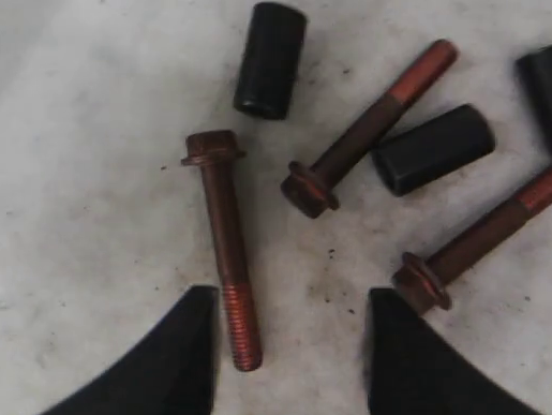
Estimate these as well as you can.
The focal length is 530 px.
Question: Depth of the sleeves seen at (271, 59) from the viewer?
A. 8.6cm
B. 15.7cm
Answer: B.

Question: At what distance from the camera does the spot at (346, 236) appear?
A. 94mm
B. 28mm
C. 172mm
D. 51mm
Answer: C.

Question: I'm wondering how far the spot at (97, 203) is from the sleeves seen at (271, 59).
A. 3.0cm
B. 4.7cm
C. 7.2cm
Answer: C.

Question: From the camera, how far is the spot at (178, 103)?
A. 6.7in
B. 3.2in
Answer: A.

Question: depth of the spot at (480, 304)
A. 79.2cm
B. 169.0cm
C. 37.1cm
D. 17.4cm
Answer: D.

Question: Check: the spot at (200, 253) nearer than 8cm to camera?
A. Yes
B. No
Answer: B.

